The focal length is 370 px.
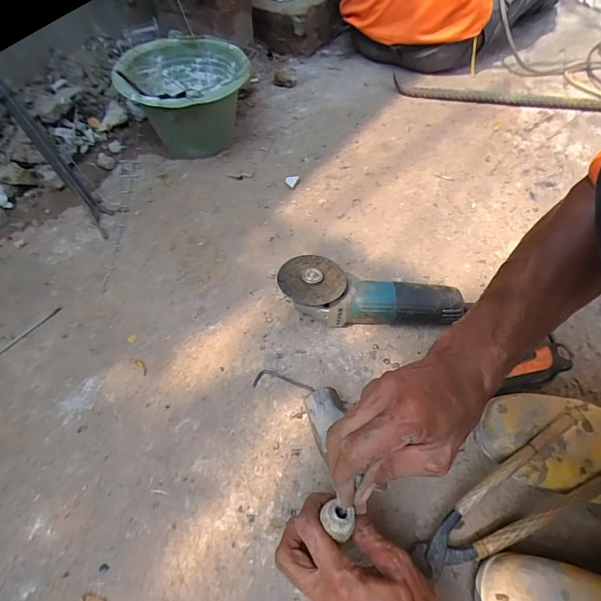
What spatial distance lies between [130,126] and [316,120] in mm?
464

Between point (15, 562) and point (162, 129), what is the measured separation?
744mm

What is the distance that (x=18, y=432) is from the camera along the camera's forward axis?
48.6cm

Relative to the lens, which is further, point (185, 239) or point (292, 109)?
point (292, 109)

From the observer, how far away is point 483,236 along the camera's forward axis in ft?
2.28

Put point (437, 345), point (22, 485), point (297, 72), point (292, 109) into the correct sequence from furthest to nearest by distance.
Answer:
point (297, 72) > point (292, 109) > point (22, 485) > point (437, 345)

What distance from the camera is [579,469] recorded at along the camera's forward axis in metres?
0.41

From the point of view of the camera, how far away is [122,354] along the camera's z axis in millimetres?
555

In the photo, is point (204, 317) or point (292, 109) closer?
point (204, 317)

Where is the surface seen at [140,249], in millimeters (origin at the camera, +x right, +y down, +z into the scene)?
(-292, -93, 684)

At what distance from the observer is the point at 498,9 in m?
1.04

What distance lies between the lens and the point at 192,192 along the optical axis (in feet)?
2.55

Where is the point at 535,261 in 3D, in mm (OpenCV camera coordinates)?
(208, -35, 331)

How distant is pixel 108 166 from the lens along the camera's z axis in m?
0.83

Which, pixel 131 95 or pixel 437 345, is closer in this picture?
pixel 437 345

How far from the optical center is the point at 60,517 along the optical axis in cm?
42.9

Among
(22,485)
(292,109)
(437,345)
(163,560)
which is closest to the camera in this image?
(437,345)

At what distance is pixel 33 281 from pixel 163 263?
0.22 metres

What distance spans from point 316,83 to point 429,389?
1.06 m

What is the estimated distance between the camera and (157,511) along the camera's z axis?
1.409 ft

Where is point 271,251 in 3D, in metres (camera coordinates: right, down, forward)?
(-0.053, -0.089, 0.673)

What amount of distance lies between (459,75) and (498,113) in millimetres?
250

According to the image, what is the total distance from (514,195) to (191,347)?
69.8cm
